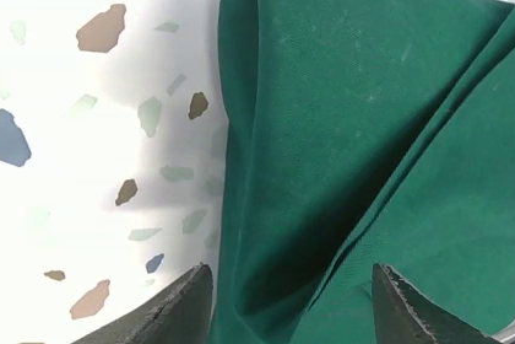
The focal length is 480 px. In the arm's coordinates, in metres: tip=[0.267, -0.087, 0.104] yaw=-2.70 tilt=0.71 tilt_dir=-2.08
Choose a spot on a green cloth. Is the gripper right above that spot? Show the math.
Green cloth: pixel (418, 124)
Going straight down, the gripper lands at: (248, 230)
Offset right in the picture ≈ 0.079 m
Offset up in the picture ≈ 0.026 m
Picture right, in the arm's axes = (cos(yaw), sin(yaw)) = (cos(-2.70), sin(-2.70)) = (-0.904, -0.427)
Picture up, in the arm's axes = (-sin(yaw), cos(yaw)) = (0.427, -0.904)
Move = offset right × picture right + offset up × picture up = 0.079 × (-0.904, -0.427) + 0.026 × (0.427, -0.904) = (-0.060, -0.057) m
New position = tip + move = (0.267, -0.087) + (-0.060, -0.057) = (0.207, -0.144) m
Length of the move = √((-0.060)² + (-0.057)²) = 0.083 m
Lined up (within 0.02 m)? 0.083 ≥ 0.02, so no
